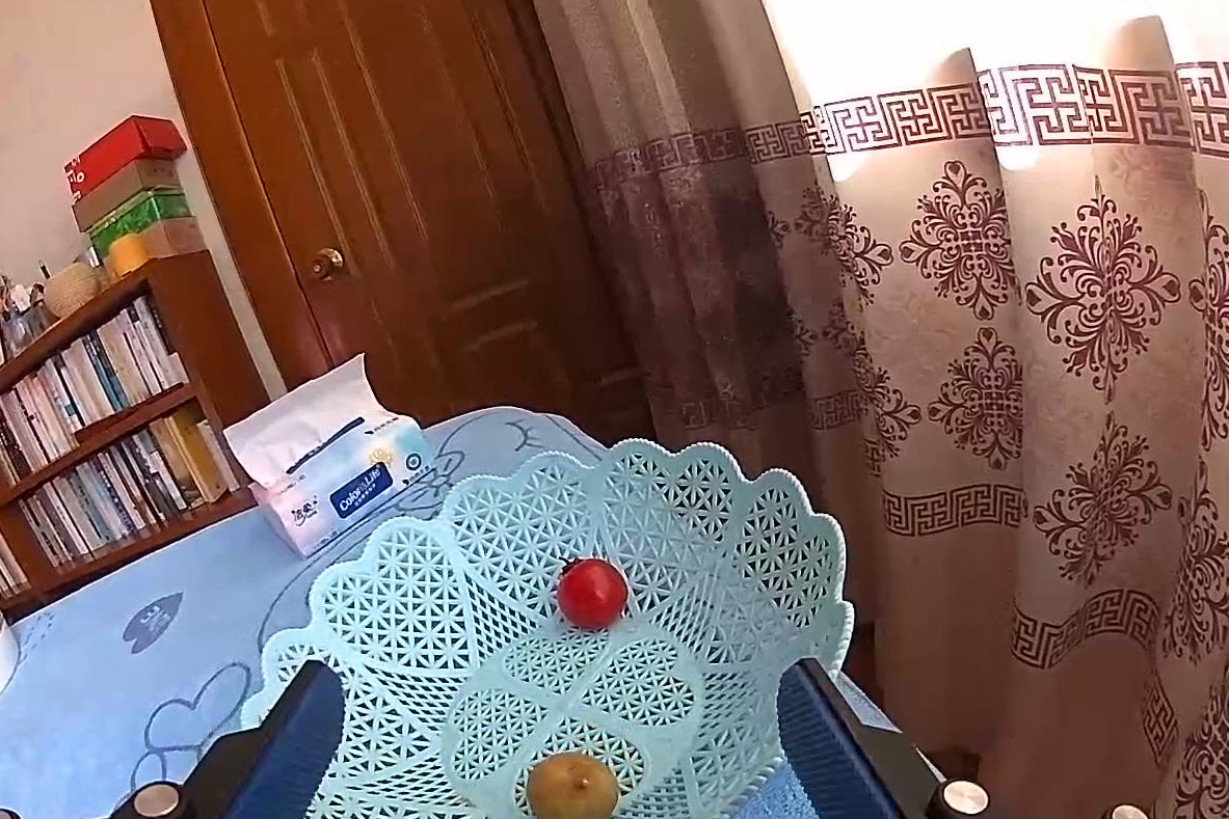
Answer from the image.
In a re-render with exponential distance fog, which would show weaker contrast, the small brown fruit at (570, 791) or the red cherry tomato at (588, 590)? The red cherry tomato
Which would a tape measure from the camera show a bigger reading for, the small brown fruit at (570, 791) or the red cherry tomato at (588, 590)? The red cherry tomato
